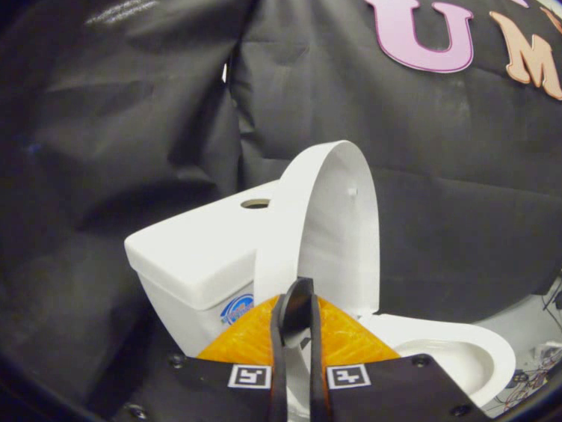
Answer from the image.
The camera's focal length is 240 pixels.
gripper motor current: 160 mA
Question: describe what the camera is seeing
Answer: A gripper with orange and black parts points at a white toilet with its lid up, in front of a wrinkled black backdrop with colourful letters at the top right.

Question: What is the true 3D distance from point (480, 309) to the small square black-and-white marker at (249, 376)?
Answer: Approximately 119.4 cm

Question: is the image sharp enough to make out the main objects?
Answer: Yes, reasonably sharp

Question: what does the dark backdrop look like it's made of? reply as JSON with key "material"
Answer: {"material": "fabric or plastic sheeting"}

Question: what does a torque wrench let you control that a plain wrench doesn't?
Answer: How tightly a fastener is turned

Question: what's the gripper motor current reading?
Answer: The gripper motor current is 160 mA.

